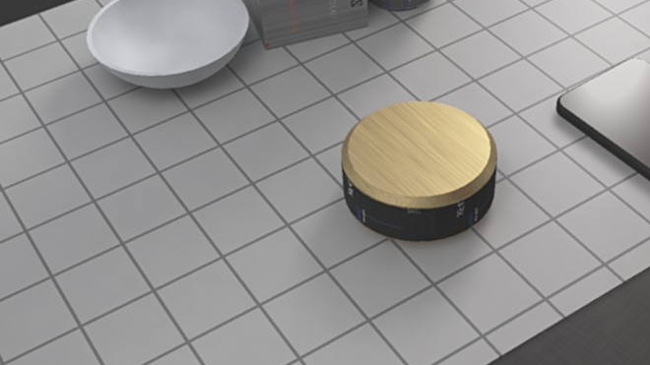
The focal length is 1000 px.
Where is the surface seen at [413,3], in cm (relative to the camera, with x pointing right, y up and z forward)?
(6.1, 12.3, 68.3)

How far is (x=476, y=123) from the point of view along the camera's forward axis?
548 mm

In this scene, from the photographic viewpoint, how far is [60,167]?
0.597m

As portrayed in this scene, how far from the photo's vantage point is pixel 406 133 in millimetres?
546

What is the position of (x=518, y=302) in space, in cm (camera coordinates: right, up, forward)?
(9.8, -6.1, 50.1)

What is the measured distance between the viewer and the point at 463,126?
21.55 inches

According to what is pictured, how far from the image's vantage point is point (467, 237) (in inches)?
21.06

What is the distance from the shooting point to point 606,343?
1.575 feet

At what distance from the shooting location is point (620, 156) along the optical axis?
0.566 meters

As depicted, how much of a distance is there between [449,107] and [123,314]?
0.210m

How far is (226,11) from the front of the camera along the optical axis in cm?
66.9
